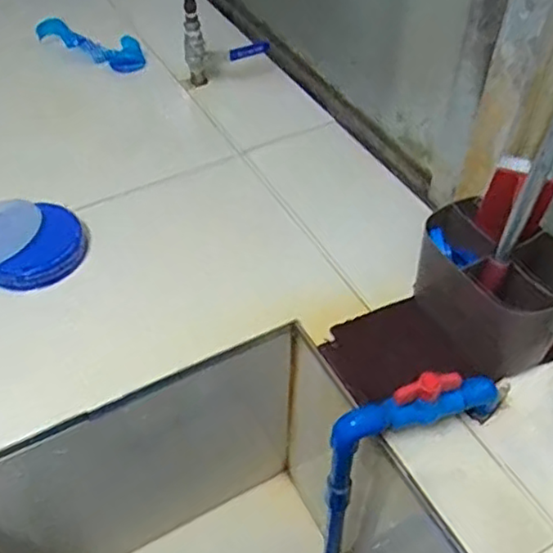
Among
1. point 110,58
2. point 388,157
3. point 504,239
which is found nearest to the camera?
point 504,239

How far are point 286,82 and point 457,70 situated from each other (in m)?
0.357

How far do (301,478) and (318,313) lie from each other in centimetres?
39.4

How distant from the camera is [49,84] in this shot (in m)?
1.176

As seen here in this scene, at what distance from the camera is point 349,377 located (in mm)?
660

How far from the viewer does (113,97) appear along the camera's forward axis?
1.119 metres

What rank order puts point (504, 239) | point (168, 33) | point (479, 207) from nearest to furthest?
point (504, 239), point (479, 207), point (168, 33)

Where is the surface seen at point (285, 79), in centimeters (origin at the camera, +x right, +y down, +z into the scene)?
(1.4, -31.2, 102.6)

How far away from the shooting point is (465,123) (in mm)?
736

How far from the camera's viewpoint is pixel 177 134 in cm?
106.9

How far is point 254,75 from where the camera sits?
103.2 centimetres

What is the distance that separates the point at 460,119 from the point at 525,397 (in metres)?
0.316

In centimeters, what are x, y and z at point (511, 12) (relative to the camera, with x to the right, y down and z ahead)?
(20.9, -23.4, 57.4)

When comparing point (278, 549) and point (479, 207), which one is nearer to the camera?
point (479, 207)

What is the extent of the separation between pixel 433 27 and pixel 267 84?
32.4 centimetres

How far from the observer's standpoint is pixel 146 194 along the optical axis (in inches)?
33.08

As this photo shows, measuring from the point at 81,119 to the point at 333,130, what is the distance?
0.507 meters

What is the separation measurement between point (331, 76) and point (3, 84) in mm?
651

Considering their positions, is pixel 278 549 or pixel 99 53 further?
pixel 99 53

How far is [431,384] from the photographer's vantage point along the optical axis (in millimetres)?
585

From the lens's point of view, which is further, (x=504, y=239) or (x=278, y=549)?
(x=278, y=549)

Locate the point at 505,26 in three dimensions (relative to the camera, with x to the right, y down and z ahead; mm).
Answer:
(207, -226, 586)

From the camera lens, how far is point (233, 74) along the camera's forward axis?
1.028 metres
